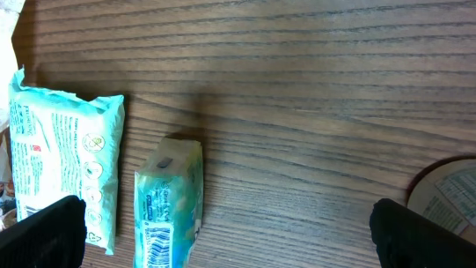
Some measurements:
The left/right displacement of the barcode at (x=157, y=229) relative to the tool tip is 4.1 cm to the left.
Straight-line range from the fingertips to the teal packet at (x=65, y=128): 13.0 cm.
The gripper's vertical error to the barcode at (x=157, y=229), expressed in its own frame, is 4.7 cm down.
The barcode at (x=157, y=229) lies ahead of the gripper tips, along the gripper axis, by 3.6 cm.
